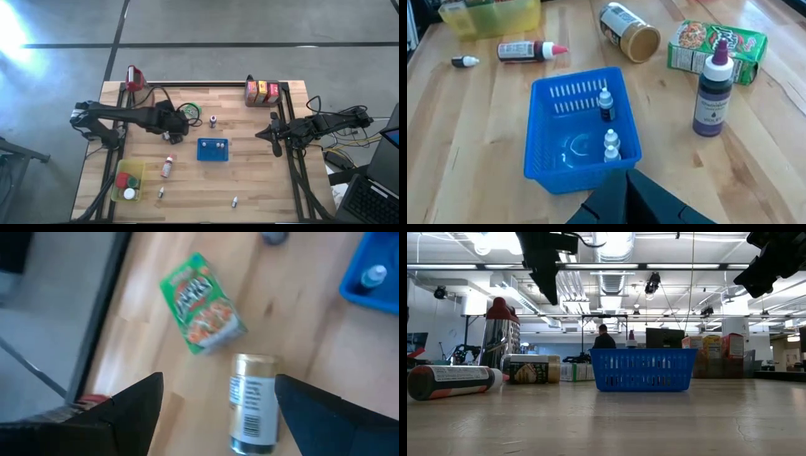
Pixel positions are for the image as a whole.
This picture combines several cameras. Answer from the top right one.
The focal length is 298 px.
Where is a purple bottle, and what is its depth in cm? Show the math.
Location: (711, 94)
Edges: (698, 85), (732, 89)
Size in pixels = √((732 - 698)² + (89 - 85)²) = 34 px
Physical size ≈ 3.4 cm
Distance from the camera = focal length × physical size / size in pixels = 298 × 3.4 / 34 = 29.8 cm
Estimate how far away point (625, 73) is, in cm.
45.9
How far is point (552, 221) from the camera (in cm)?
30.7
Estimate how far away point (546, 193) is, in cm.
33.1
